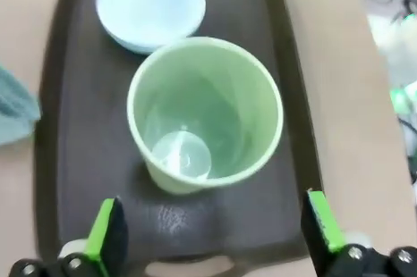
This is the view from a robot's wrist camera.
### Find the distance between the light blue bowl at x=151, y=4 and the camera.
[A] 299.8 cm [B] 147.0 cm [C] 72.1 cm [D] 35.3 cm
D

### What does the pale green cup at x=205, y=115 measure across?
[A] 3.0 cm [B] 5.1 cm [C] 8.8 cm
C

